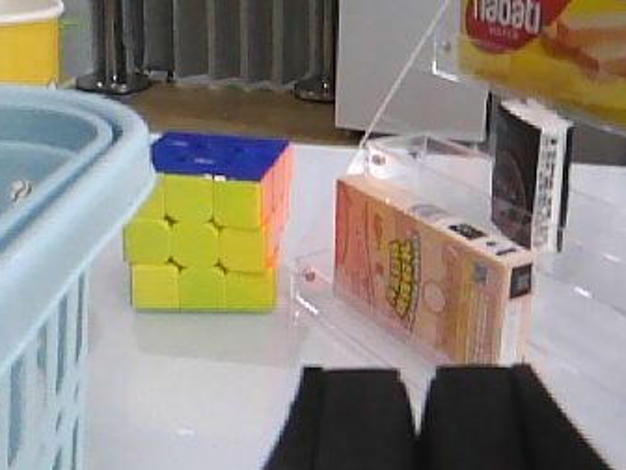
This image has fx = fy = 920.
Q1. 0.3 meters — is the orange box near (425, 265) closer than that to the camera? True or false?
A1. false

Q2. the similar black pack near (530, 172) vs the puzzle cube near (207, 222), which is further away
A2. puzzle cube

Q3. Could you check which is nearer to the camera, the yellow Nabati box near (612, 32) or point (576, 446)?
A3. point (576, 446)

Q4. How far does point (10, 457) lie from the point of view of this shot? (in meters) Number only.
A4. 0.288

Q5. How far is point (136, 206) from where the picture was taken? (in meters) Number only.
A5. 0.306

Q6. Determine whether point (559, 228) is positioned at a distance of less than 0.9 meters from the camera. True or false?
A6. true

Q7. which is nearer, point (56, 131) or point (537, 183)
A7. point (56, 131)

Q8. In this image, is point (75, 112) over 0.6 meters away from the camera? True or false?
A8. false

